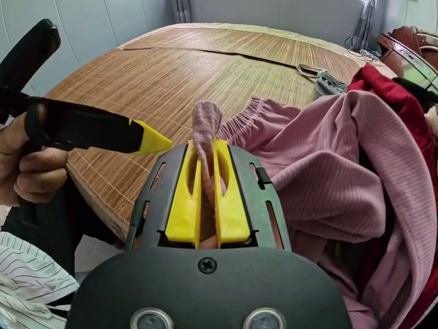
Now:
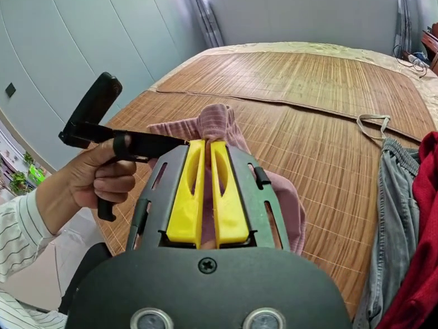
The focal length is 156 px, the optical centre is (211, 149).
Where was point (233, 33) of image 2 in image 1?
[202, 15]
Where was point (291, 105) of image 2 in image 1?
[241, 56]
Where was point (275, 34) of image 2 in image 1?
[240, 20]
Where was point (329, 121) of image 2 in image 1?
[271, 66]
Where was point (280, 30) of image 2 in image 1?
[246, 18]
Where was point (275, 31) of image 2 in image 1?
[241, 18]
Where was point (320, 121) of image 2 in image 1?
[264, 65]
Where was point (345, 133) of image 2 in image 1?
[284, 73]
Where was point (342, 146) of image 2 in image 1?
[281, 78]
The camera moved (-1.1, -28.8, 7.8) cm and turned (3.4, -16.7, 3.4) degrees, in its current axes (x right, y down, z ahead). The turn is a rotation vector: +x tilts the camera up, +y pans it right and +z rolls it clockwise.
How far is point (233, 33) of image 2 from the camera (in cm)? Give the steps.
Same point in image 1: (202, 15)
Lens distortion: too large to triangulate
Depth by eye: about 219.0 cm
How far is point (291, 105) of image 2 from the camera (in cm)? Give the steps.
Same point in image 1: (241, 56)
Lens distortion: too large to triangulate
Depth by eye: about 65.7 cm
